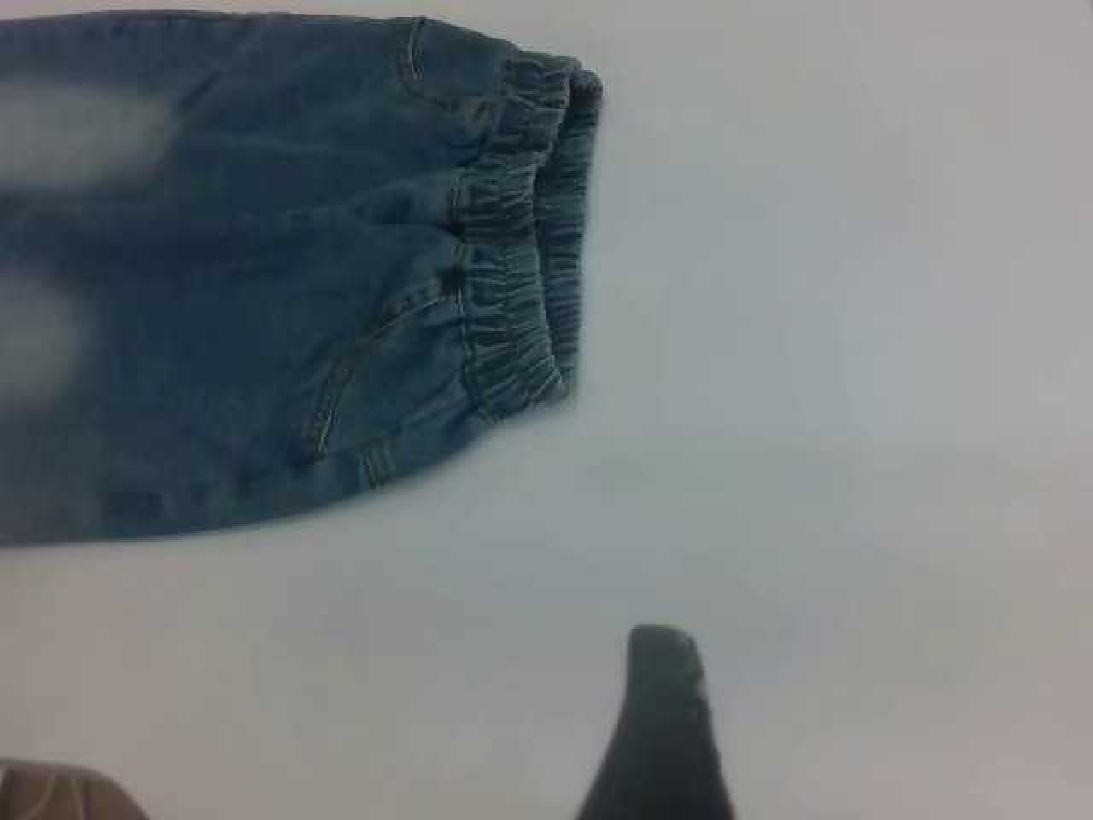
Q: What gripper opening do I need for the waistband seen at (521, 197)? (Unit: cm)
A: Best guess: 6.0 cm.
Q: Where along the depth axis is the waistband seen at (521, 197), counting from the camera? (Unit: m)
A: Somewhere near 0.532 m.
